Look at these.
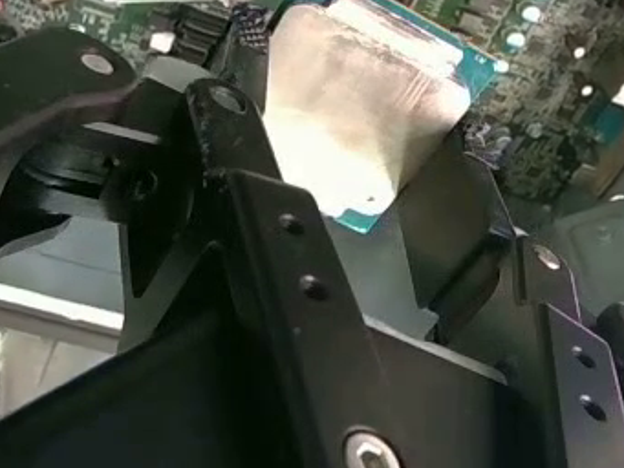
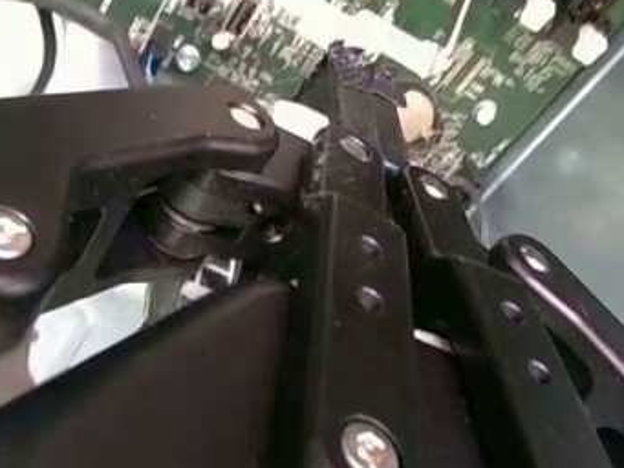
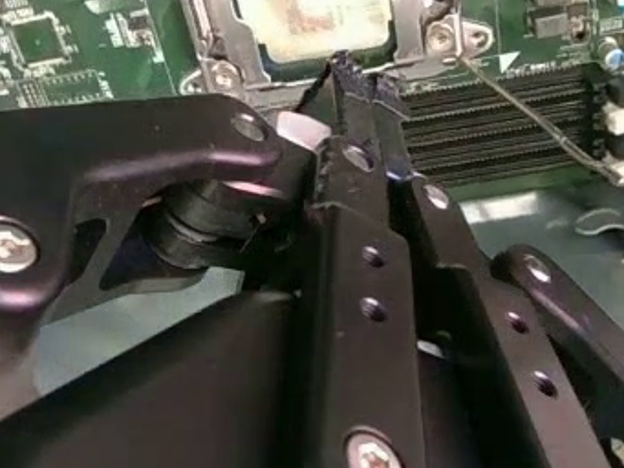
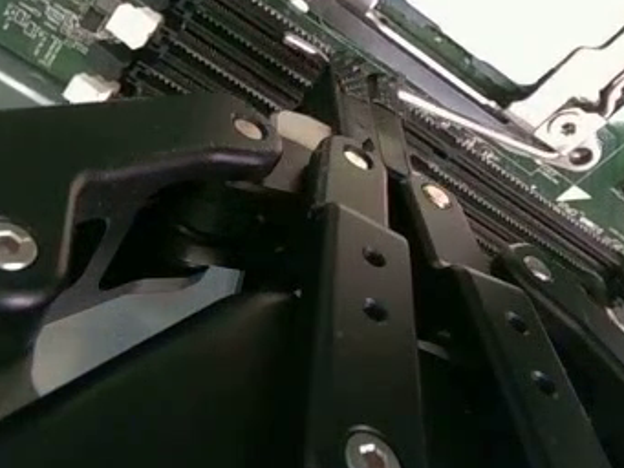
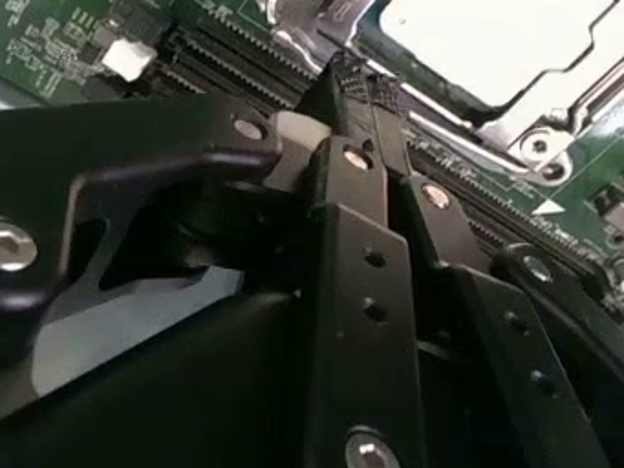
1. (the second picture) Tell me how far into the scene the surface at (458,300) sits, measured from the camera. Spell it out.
Ten centimetres
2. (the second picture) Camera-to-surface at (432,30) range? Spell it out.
Twenty-two centimetres
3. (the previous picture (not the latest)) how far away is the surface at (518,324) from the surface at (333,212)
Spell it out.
Three centimetres
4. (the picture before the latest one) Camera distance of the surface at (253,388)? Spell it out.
Eight centimetres
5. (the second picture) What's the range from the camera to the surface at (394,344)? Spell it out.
Eight centimetres
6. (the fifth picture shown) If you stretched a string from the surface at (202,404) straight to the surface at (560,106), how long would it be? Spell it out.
Thirteen centimetres
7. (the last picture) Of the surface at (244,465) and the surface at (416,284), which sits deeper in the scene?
The surface at (416,284)
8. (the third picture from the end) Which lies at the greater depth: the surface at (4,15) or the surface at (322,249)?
The surface at (4,15)
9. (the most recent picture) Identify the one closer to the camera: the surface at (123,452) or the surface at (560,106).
The surface at (123,452)
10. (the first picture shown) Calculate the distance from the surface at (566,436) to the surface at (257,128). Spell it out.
Six centimetres
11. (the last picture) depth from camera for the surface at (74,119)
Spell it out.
Nine centimetres
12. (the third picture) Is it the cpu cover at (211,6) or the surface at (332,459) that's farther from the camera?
The cpu cover at (211,6)
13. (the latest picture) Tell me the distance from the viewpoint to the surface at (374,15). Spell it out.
Sixteen centimetres
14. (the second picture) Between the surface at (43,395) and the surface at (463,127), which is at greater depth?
The surface at (463,127)
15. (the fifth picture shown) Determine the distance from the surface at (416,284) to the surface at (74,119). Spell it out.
Five centimetres
